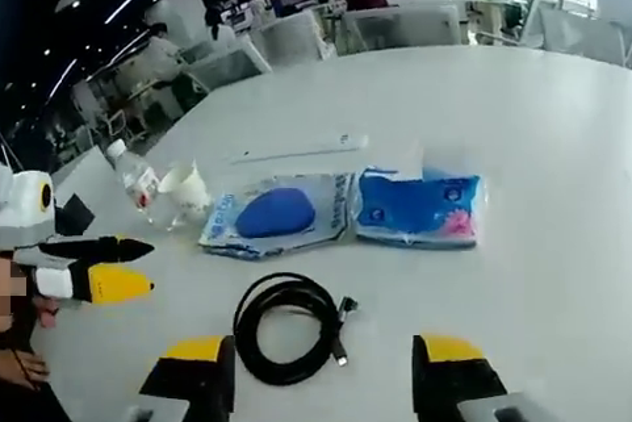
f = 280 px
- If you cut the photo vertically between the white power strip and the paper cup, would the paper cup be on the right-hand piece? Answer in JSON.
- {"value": "no"}
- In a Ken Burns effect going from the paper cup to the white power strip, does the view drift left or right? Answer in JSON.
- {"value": "right"}
